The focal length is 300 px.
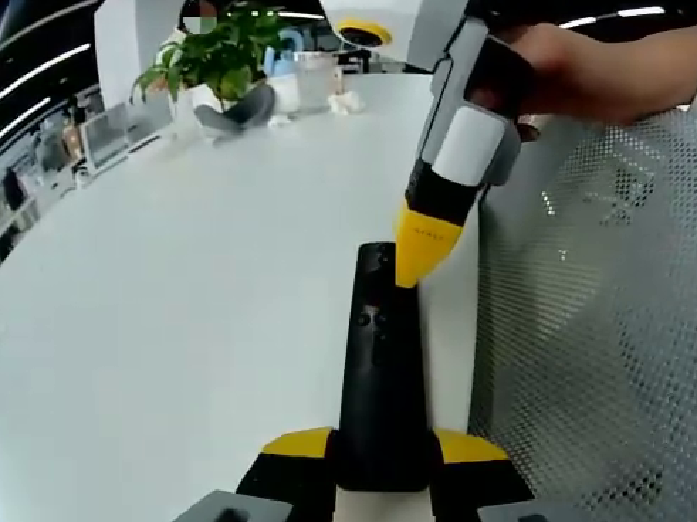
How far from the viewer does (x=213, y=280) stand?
0.693 ft

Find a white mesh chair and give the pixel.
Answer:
(655, 339)

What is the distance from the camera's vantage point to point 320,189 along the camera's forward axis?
0.981 ft

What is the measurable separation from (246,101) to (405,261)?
609 mm

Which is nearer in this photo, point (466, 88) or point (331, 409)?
point (466, 88)

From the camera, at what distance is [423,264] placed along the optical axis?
0.14 metres

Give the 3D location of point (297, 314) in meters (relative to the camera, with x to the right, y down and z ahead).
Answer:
(-0.031, 0.032, 0.178)

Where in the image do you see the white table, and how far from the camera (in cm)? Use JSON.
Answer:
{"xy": [172, 325], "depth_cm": 18.0}

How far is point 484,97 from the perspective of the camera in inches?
3.55

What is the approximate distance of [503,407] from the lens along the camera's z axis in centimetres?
13.4

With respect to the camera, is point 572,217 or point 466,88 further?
point 572,217

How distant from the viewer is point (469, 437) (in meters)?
0.09

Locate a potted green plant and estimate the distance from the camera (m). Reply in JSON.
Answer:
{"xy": [219, 57], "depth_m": 0.483}

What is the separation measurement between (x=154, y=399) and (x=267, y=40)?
641mm

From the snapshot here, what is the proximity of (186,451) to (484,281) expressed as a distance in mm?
223

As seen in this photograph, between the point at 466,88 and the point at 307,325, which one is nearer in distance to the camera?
the point at 466,88

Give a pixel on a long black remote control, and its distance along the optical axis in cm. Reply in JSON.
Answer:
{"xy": [378, 368], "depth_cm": 12.8}

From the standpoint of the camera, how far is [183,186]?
0.37 m

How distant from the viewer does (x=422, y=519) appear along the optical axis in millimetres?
85

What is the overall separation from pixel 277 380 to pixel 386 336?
0.202 ft

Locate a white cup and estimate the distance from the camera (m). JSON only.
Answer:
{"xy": [313, 77], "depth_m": 0.533}

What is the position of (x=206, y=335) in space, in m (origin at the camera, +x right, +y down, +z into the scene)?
(-0.091, 0.045, 0.171)
